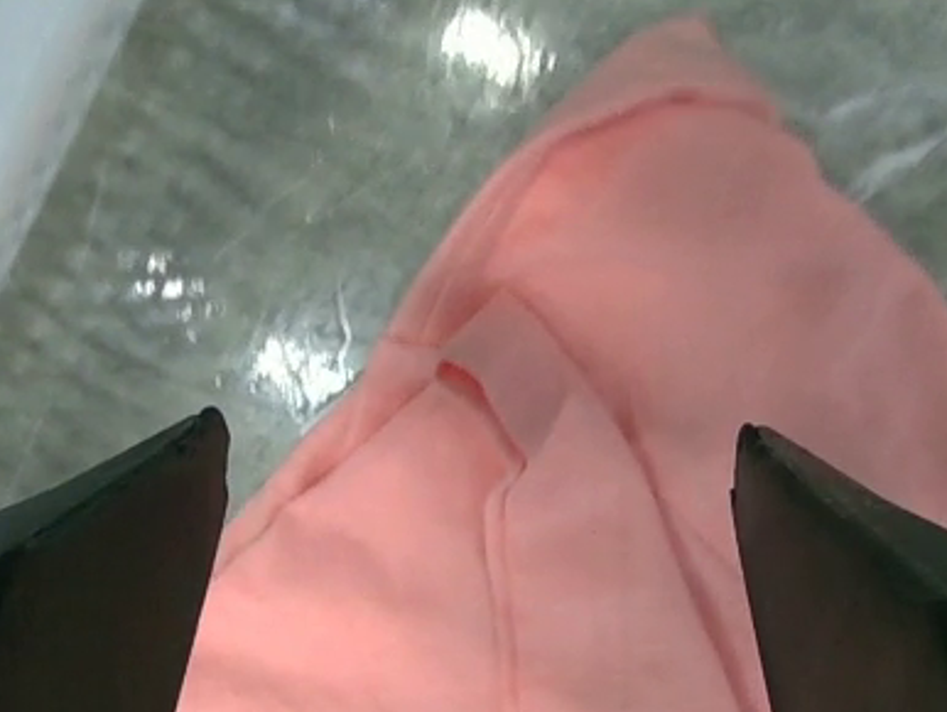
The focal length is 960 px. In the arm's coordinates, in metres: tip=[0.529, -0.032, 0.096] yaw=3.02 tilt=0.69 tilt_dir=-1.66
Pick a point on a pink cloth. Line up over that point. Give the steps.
Pink cloth: at (474, 691)
Spot straight below the gripper: (502, 339)
Offset right in the picture ≈ -0.008 m
Offset up in the picture ≈ -0.094 m
Picture right, in the arm's axes = (cos(yaw), sin(yaw)) = (cos(3.02), sin(3.02)) = (-0.993, 0.121)
Picture up, in the arm's axes = (-sin(yaw), cos(yaw)) = (-0.121, -0.993)
Move = offset right × picture right + offset up × picture up = -0.008 × (-0.993, 0.121) + (-0.094) × (-0.121, -0.993) = (0.019, 0.092) m
Target = tip + move = (0.529, -0.032) + (0.019, 0.092) = (0.548, 0.060) m
Distance to move = √(0.019² + 0.092²) = 0.094 m
Lined up before moving (within 0.02 m)? 0.094 ≥ 0.02, so no
